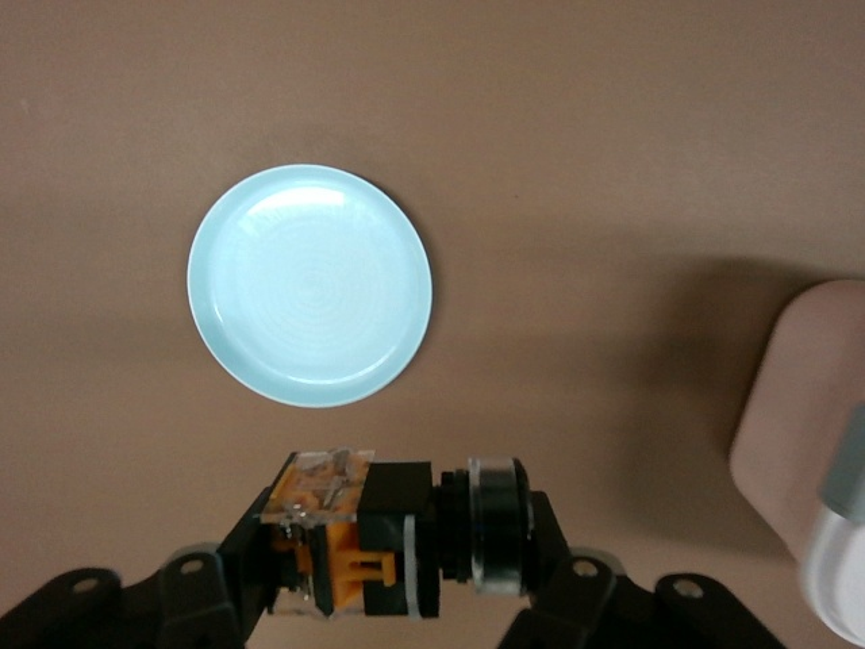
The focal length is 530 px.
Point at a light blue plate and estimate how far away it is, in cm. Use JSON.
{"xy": [311, 284], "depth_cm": 41.0}
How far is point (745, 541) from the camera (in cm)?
47.0
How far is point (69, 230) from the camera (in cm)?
40.4
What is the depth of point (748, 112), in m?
0.38
